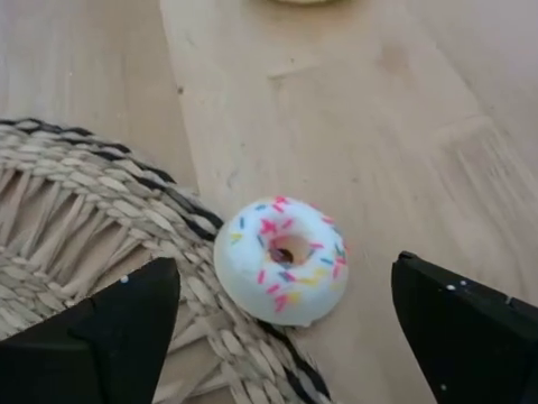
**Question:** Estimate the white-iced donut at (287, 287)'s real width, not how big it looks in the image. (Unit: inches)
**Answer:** 1.8 inches

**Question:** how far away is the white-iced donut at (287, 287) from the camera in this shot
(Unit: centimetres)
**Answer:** 11.9 centimetres

